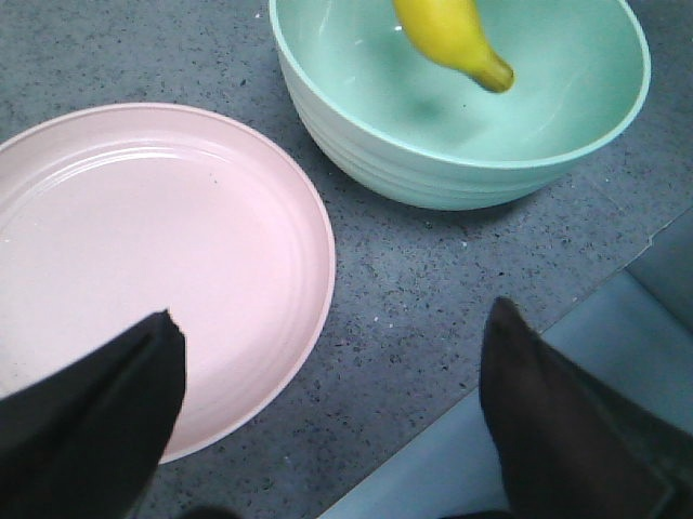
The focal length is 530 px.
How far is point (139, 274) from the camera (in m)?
0.281
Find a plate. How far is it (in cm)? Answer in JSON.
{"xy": [143, 208], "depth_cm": 30.0}
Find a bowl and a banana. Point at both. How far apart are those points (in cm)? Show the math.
Bowl: pixel (434, 141), depth: about 34.8 cm
Banana: pixel (444, 27), depth: about 25.9 cm
Difference across the image: about 4.0 cm
Depth difference = 34.8 - 25.9 = 8.9 cm
Total distance = sqrt(difference across the image^2 + depth difference^2) = sqrt(4.0^2 + 8.9^2) = 9.8 cm
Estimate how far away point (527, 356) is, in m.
0.096
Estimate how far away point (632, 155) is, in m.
0.376
